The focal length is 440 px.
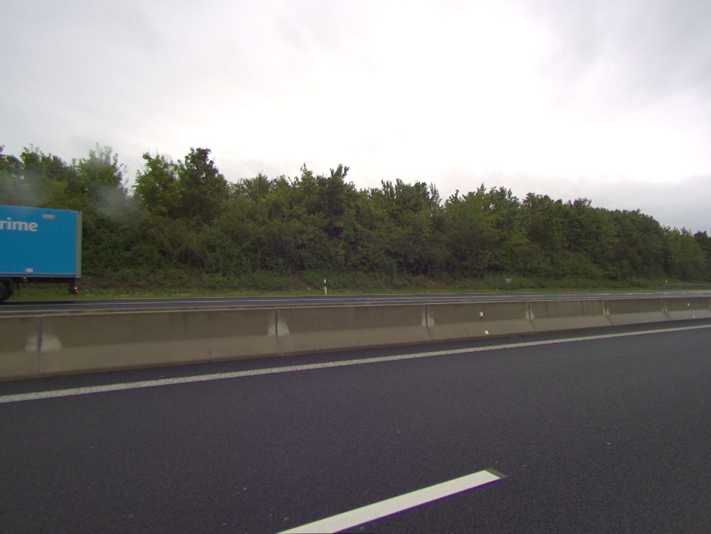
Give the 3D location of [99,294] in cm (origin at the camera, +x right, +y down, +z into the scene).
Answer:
(-1368, 140, 2268)

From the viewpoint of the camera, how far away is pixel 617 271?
68710 millimetres

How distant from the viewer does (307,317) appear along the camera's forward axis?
8.04 m

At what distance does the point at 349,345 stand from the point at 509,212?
52132mm

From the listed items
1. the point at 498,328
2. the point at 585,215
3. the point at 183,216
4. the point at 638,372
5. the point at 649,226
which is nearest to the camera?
the point at 638,372

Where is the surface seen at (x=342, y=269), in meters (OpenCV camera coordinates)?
(-1.16, 0.21, 36.93)

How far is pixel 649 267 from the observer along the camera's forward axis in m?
76.1

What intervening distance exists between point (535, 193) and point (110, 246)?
57521 mm

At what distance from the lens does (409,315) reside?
9388 mm

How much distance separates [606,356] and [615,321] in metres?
6.40

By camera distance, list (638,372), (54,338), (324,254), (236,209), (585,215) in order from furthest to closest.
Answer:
(585,215) → (324,254) → (236,209) → (638,372) → (54,338)

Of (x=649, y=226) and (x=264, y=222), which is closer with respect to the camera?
(x=264, y=222)

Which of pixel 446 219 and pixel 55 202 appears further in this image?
pixel 446 219

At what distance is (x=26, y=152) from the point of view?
27.8 m

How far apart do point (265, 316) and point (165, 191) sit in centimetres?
2710

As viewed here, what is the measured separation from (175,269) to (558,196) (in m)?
58.6

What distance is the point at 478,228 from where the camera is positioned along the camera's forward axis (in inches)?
2063

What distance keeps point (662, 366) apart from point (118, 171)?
1347 inches

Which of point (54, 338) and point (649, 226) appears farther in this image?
point (649, 226)

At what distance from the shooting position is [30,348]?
5693 mm

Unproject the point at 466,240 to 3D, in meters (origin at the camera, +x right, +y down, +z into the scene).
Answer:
(12.01, -2.70, 48.40)

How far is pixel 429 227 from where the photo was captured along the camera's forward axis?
4689 centimetres

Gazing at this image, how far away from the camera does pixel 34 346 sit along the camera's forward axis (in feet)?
18.9
